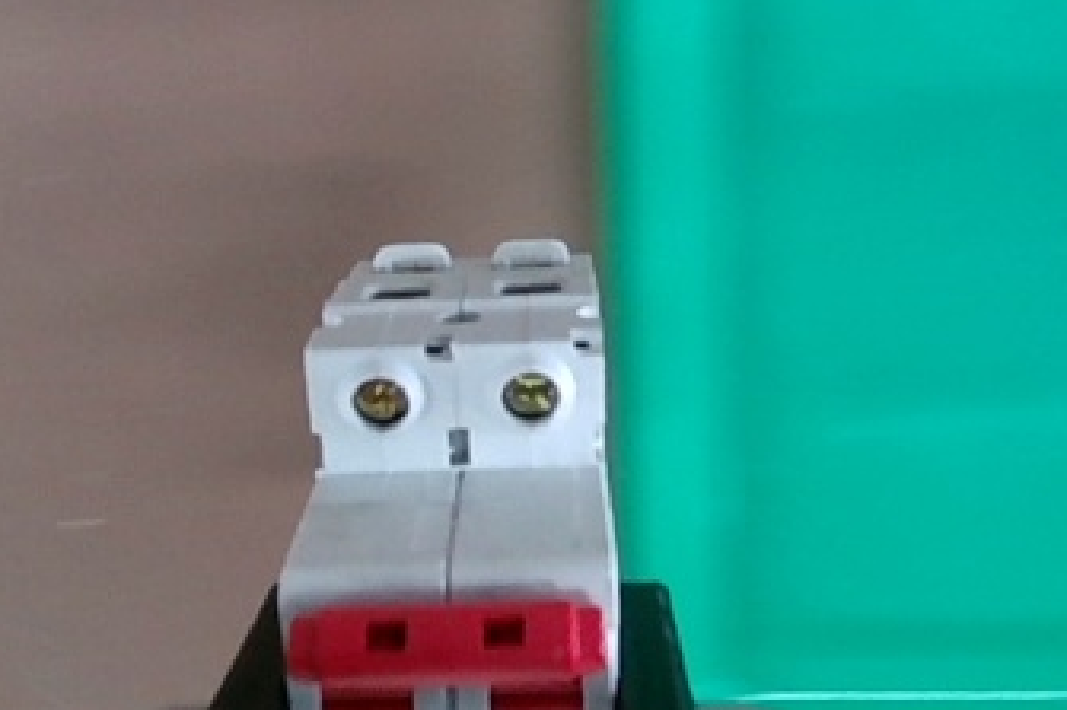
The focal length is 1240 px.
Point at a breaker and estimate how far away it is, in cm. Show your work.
Location: (453, 565)
Edges: (283, 588), (617, 570)
Span in pixels = sqrt((617 - 283)**2 + (588 - 570)**2) = 334 px
True span ~ 3.7 cm
Distance = focal length * true span / span in pixels = 1240 * 3.7 / 334 = 13.7 cm
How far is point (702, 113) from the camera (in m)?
0.28
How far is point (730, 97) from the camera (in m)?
0.29
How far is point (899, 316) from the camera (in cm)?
30.4
